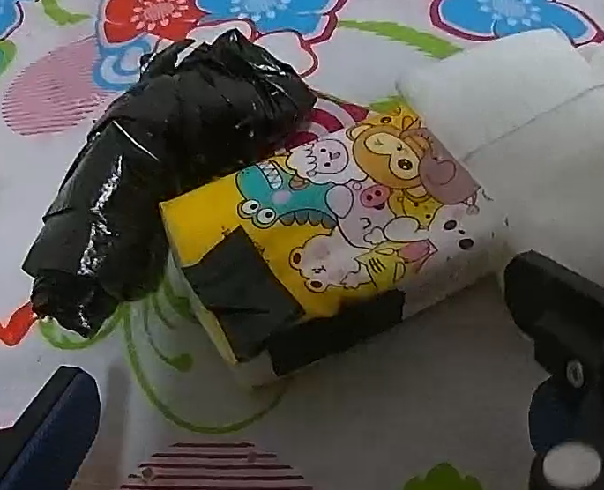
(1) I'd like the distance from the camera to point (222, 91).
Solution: Roughly 0.15 m from the viewpoint.
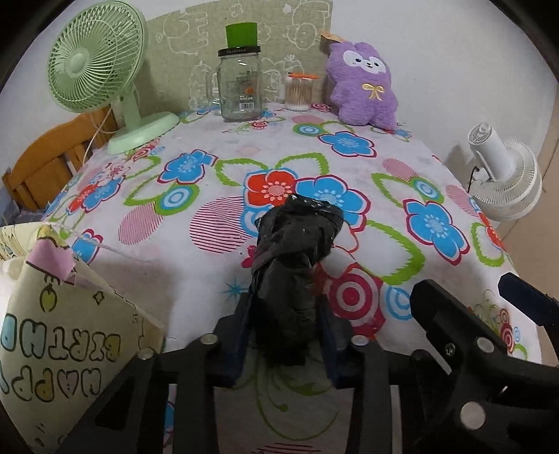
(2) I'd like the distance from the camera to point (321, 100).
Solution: Roughly 0.42 m from the viewpoint.
